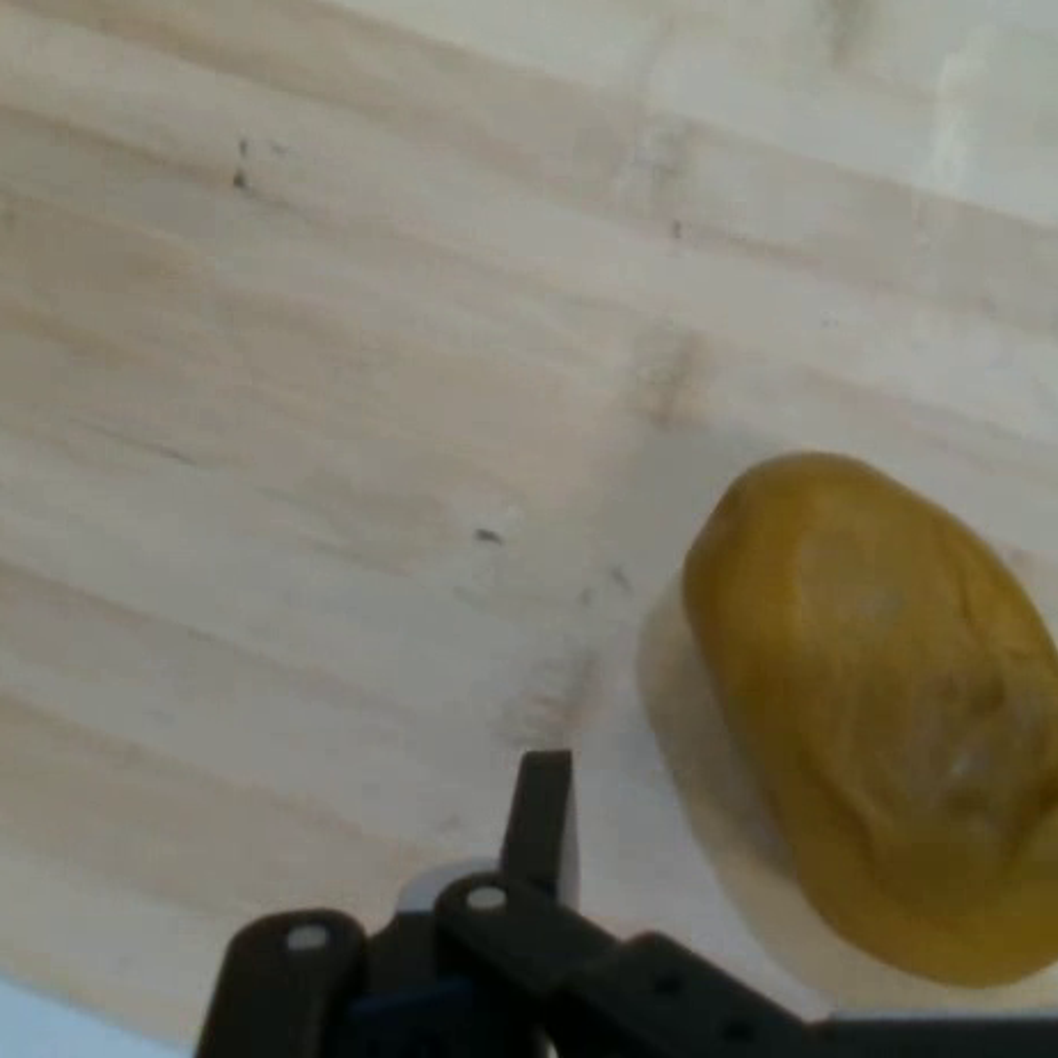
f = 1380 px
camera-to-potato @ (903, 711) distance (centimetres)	21.3
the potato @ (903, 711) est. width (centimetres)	5.2
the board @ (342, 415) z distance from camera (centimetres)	28.8
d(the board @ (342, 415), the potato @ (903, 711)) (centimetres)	13.7
